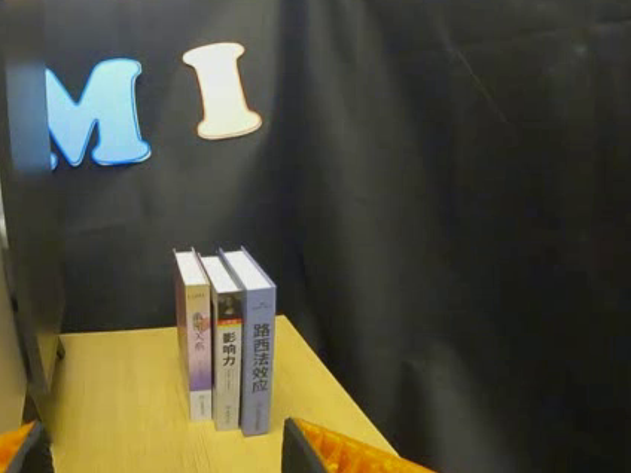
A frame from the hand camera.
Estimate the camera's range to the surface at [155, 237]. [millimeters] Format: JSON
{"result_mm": 1035}
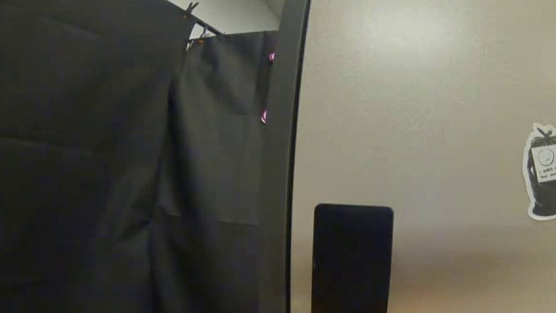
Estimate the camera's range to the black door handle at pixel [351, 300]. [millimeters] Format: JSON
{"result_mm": 106}
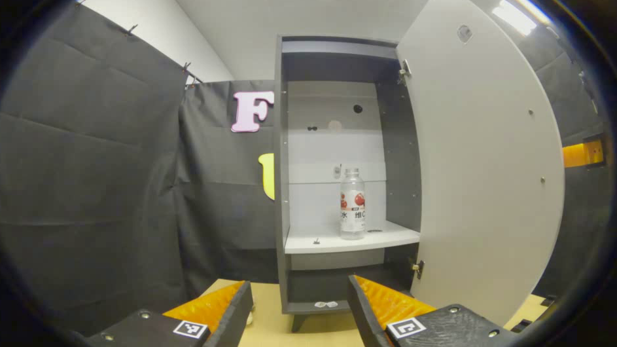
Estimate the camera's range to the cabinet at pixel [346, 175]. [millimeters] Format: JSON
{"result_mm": 597}
